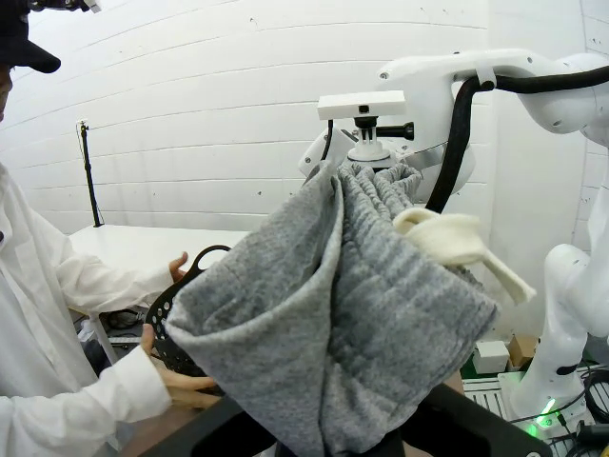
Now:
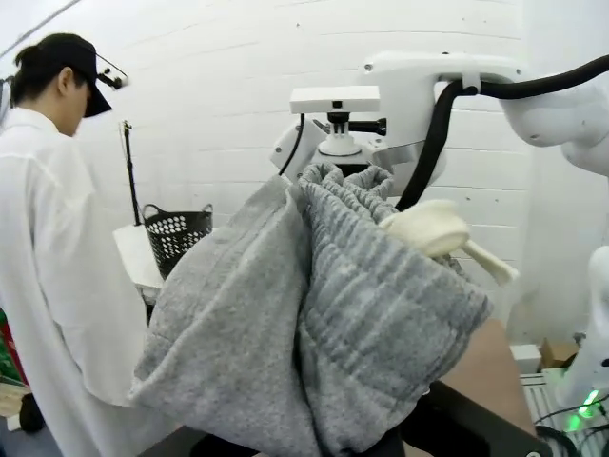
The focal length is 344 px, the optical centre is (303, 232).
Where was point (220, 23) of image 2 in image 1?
[176, 20]
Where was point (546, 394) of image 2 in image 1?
[501, 401]
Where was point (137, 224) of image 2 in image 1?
[97, 225]
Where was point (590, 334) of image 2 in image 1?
[544, 340]
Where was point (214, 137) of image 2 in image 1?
[170, 136]
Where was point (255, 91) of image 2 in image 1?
[210, 88]
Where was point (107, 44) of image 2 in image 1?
[67, 45]
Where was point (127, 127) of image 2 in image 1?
[84, 128]
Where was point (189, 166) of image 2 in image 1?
[147, 165]
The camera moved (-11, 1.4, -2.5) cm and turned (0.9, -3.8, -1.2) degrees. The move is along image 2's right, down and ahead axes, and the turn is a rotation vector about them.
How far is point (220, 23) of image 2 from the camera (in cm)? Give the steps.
Same point in image 1: (176, 20)
Lens distortion: too large to triangulate
Depth by eye ≈ 165.0 cm
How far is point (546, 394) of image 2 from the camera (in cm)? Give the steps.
Same point in image 1: (501, 401)
Lens distortion: too large to triangulate
Depth by eye ≈ 65.4 cm
